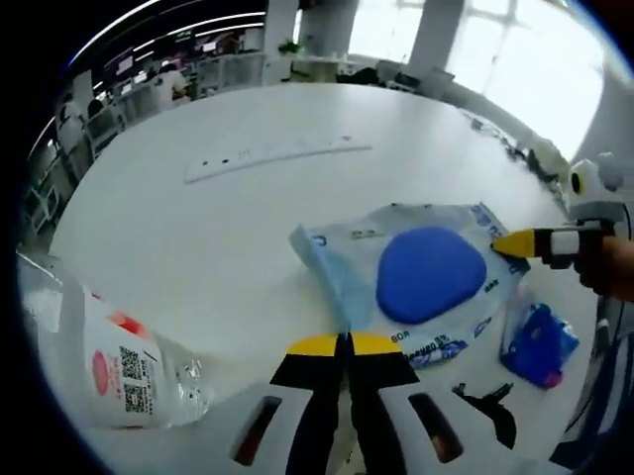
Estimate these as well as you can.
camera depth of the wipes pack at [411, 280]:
0.139 m.
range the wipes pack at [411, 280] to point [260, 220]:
0.148 m.
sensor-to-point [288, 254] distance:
0.178 m.
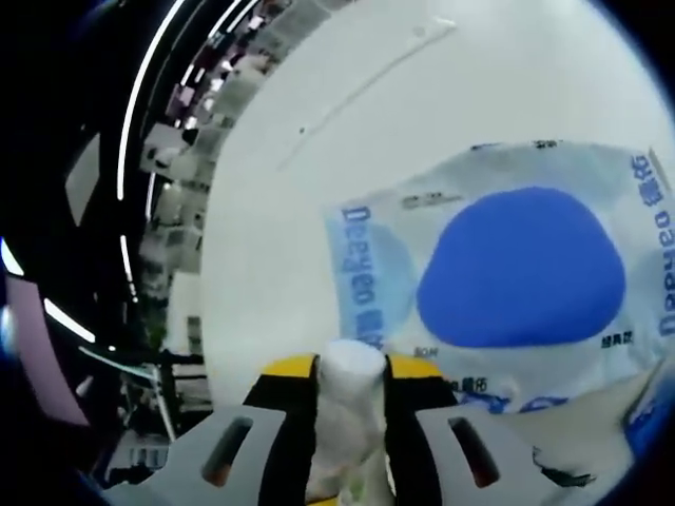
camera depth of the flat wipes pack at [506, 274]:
0.081 m.
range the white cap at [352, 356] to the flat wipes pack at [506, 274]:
0.081 m.
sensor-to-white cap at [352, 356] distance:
0.100 m.
